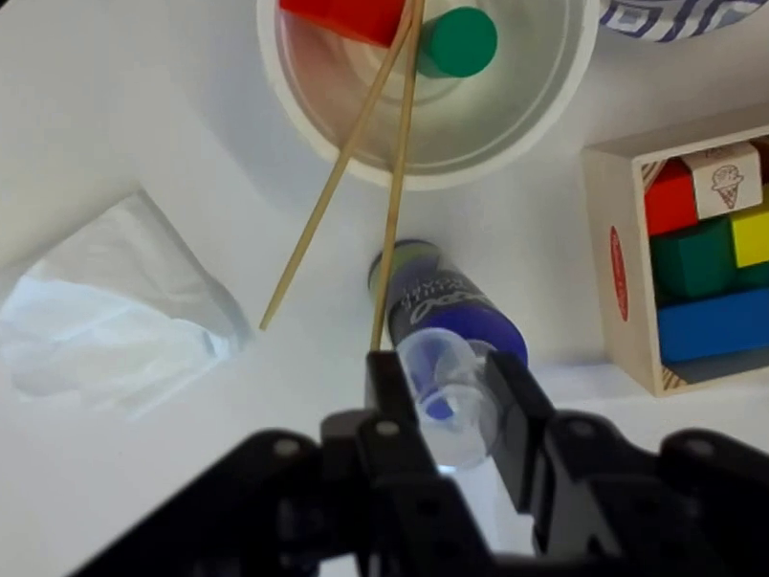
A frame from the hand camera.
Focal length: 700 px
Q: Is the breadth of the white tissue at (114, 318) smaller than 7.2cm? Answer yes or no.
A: No.
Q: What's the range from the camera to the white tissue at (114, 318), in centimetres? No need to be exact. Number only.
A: 40
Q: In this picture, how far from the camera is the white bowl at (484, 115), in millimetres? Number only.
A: 367
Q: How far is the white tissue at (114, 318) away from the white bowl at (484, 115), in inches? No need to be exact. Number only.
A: 9
